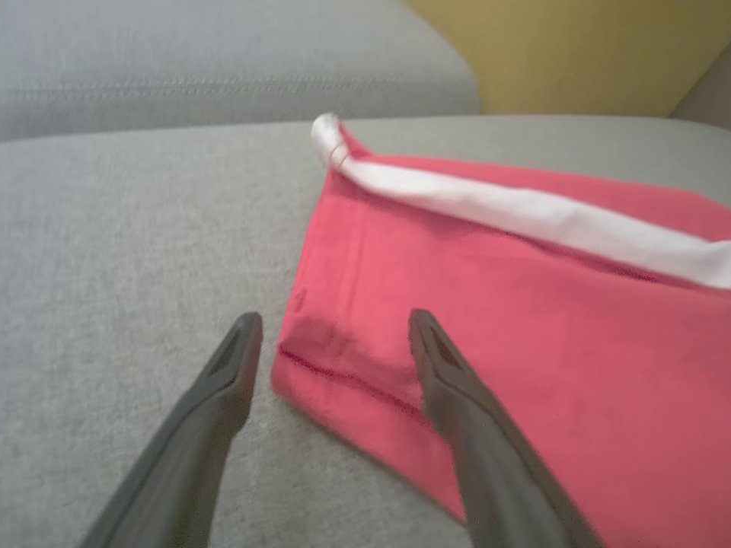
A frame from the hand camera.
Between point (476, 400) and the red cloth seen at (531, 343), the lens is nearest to point (476, 400).
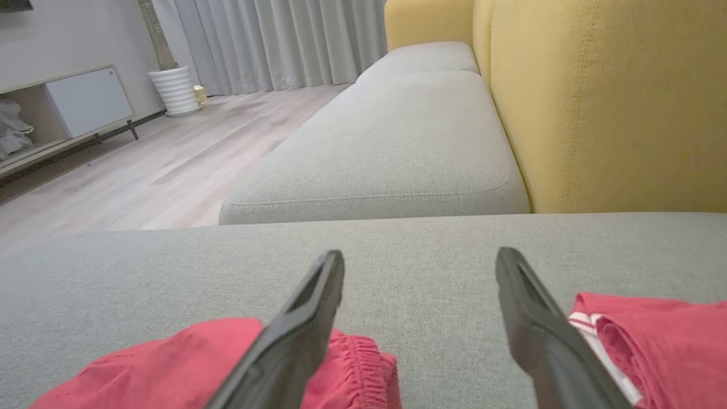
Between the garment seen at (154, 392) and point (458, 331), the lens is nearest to the garment seen at (154, 392).
